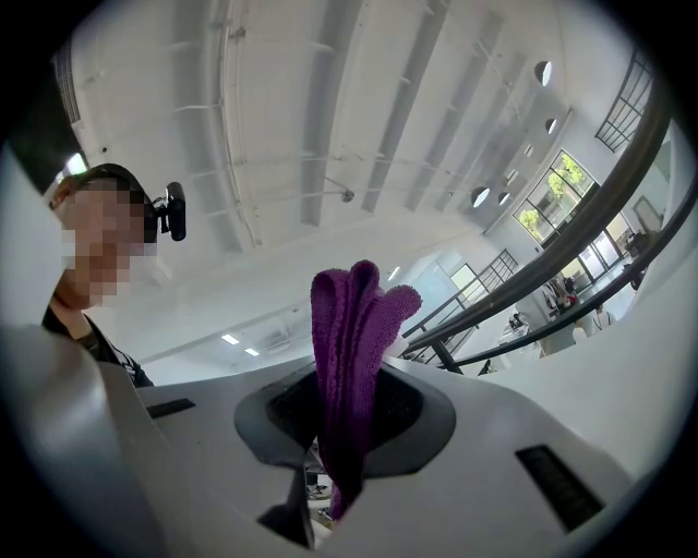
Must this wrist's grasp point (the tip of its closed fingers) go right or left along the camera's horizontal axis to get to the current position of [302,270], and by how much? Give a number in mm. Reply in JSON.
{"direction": "left", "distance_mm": 823}

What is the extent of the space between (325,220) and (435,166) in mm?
3332

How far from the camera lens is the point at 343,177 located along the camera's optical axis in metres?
2.94

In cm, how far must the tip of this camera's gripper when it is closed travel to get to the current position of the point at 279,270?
299.1

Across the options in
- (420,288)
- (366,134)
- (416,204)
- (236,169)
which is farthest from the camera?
(420,288)

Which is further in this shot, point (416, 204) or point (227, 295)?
point (416, 204)

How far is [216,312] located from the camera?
217.3 centimetres

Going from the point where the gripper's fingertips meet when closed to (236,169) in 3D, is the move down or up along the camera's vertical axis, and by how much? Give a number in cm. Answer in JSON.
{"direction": "up", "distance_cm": 146.1}

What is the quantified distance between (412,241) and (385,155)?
223.5 centimetres

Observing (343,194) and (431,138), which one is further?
(431,138)

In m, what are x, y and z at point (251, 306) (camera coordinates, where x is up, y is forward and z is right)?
(-0.486, 2.384, -1.539)

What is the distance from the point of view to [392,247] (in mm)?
3853

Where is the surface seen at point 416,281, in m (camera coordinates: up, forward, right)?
(-0.241, 7.045, 3.042)

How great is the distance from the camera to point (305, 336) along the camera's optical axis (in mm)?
7499

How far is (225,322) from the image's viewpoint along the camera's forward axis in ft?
7.03

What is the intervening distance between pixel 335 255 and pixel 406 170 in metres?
2.83

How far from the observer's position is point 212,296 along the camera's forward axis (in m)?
2.27

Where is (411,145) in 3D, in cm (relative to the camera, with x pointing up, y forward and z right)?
(298.9, 303.2, 145.2)

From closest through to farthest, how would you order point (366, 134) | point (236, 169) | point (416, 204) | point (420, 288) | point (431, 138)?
point (236, 169), point (366, 134), point (431, 138), point (416, 204), point (420, 288)

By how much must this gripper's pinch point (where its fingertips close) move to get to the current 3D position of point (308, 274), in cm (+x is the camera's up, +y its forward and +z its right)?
(9.4, 284.1, -72.0)

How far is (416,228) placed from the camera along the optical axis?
179.71 inches

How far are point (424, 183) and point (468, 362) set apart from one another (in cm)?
490.1

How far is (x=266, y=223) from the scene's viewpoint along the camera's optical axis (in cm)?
273.3

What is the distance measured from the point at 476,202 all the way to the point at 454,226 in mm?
2405

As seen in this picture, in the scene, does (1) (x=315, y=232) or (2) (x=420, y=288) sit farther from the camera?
(2) (x=420, y=288)

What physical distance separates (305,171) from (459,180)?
5076 mm

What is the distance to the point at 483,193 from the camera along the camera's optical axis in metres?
2.91
